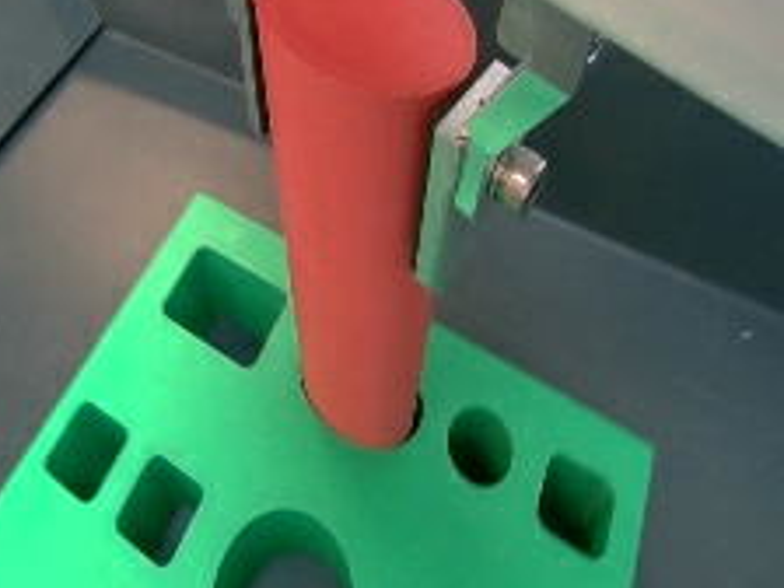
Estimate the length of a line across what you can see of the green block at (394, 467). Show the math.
Physical size ~ 25.6 cm
Opposite edges: (19, 467), (649, 467)
Size in pixels = 649 - 19 = 630 px
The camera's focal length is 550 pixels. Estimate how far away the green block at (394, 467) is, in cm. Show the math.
Distance = focal length * physical size / size in pixels = 550 * 25.6 / 630 = 22.3 cm
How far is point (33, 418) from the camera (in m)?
0.29
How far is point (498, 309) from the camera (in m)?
0.31
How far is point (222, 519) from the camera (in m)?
0.21
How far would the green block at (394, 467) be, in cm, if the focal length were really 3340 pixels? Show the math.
Distance = focal length * physical size / size in pixels = 3340 * 25.6 / 630 = 135.7 cm
